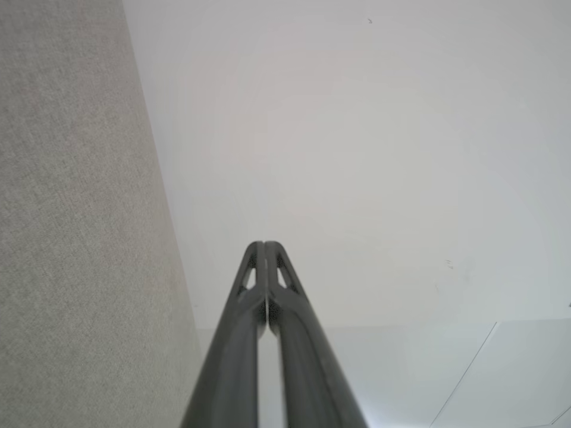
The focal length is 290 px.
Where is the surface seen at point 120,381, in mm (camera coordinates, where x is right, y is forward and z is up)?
(-153, 264, -156)

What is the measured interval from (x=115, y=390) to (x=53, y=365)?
91 millimetres

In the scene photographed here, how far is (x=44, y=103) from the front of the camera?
0.587 ft

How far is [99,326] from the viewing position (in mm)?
233

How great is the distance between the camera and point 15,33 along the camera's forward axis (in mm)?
156

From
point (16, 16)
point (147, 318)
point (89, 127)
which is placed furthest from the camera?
point (147, 318)

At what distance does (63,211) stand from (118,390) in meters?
0.176

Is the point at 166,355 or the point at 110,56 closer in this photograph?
the point at 110,56

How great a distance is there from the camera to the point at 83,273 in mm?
214

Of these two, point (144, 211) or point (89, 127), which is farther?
point (144, 211)

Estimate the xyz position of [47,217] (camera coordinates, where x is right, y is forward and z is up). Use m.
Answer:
(-0.156, 0.180, -0.002)

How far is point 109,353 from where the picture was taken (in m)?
0.246

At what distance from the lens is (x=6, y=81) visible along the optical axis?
0.493 feet

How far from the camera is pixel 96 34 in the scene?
0.805 feet

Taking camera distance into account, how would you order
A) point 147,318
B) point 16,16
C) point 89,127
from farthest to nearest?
1. point 147,318
2. point 89,127
3. point 16,16

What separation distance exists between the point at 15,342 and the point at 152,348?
0.200 meters

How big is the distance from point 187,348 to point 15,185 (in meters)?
0.416

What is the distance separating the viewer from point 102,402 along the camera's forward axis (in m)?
0.235

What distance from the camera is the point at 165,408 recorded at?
379 mm

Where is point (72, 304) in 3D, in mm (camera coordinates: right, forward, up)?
(-153, 201, -65)

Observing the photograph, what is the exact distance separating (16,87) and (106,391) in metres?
0.243

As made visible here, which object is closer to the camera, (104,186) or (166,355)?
(104,186)

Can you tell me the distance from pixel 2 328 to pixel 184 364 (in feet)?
1.224
